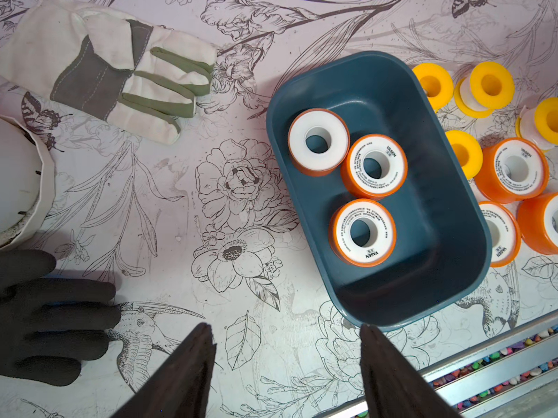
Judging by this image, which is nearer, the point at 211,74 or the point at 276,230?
the point at 276,230

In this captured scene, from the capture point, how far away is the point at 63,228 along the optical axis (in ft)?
0.950

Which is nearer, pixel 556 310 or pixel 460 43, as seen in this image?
pixel 556 310

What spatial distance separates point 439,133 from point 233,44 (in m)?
0.275

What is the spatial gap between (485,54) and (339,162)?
26.8 cm

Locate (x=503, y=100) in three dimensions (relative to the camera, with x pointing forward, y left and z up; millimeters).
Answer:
(277, -279, 126)

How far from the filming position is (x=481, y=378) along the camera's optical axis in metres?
0.261

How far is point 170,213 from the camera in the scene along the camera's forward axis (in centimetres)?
29.0

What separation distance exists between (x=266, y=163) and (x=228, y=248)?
0.109 m

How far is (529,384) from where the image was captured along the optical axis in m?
0.259

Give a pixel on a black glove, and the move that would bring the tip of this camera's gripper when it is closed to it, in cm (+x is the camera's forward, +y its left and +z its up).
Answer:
(19, 315), offset (15.0, 26.3, -5.1)

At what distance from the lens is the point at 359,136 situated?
29.6 centimetres

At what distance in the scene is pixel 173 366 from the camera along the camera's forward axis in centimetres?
7.3

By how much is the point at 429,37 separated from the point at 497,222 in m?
0.247

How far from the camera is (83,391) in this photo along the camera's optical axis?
0.267 meters

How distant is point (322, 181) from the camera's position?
28.9 cm

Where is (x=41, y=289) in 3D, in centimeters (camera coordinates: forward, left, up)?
(25.4, 24.5, -7.8)
